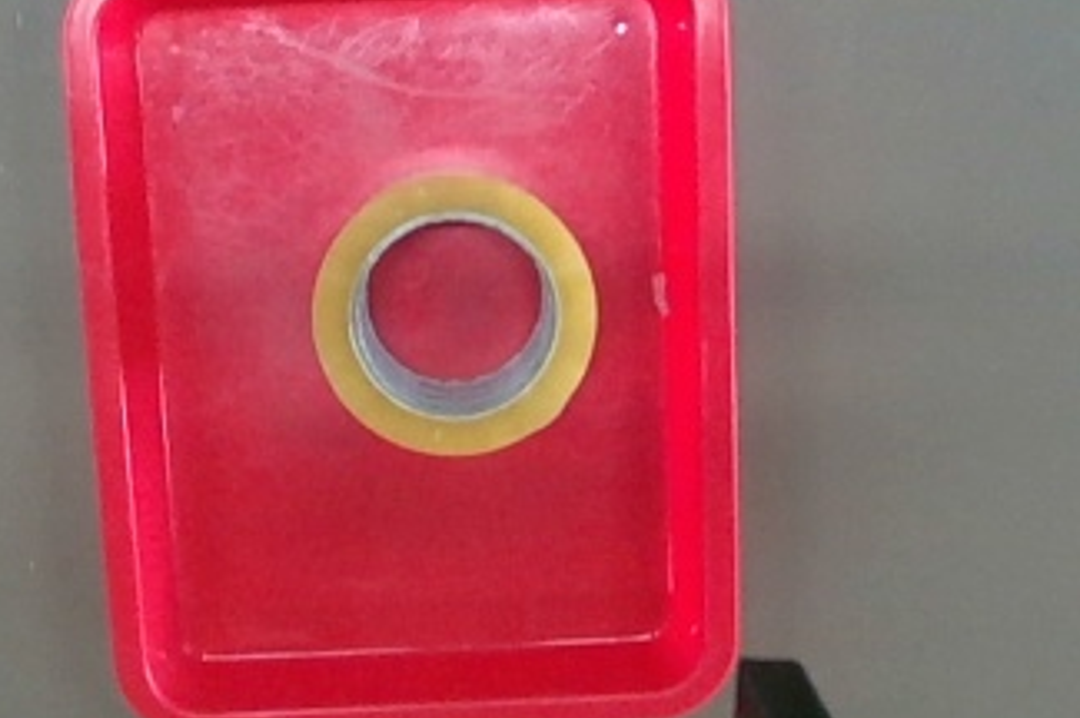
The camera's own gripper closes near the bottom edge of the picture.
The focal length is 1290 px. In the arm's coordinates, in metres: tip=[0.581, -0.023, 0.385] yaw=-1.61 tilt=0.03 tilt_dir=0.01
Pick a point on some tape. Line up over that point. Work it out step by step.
Tape: at (456, 417)
Going straight down, the gripper lands at: (421, 279)
Error right in the picture ≈ 0.015 m
Error up in the picture ≈ -0.048 m
Picture right, in the arm's axes = (cos(yaw), sin(yaw)) = (cos(-1.61), sin(-1.61)) = (-0.039, -0.999)
Picture up, in the arm's axes = (-sin(yaw), cos(yaw)) = (0.999, -0.039)
Move = error right × picture right + error up × picture up = 0.015 × (-0.039, -0.999) + (-0.048) × (0.999, -0.039) = (-0.049, -0.013) m
Goal = tip + move = (0.581, -0.023) + (-0.049, -0.013) = (0.532, -0.036) m
Distance to move = √((-0.049)² + (-0.013)²) = 0.051 m
Lined up before moving (within 0.02 m)? 0.051 ≥ 0.02, so no
